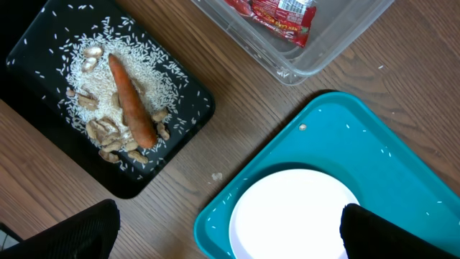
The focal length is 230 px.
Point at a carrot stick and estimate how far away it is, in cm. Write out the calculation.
Position in the image: (138, 119)
Endpoints: (108, 55), (150, 147)
Size in the image = √((150 − 108)² + (147 − 55)²) = 101 px
Physical size ≈ 13.3 cm
Distance = focal length × physical size ÷ size in the image = 230 × 13.3 ÷ 101 = 30.3 cm
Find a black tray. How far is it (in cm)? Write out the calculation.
Position in the image: (125, 183)
Endpoints: (40, 131), (138, 25)
Size in the image = √((138 − 40)² + (131 − 25)²) = 144 px
Physical size ≈ 19.2 cm
Distance = focal length × physical size ÷ size in the image = 230 × 19.2 ÷ 144 = 30.7 cm
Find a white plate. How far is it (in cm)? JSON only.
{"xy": [286, 214], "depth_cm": 33.3}
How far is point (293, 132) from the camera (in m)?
0.317
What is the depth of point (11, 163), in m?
0.347
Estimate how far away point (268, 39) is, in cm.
29.7
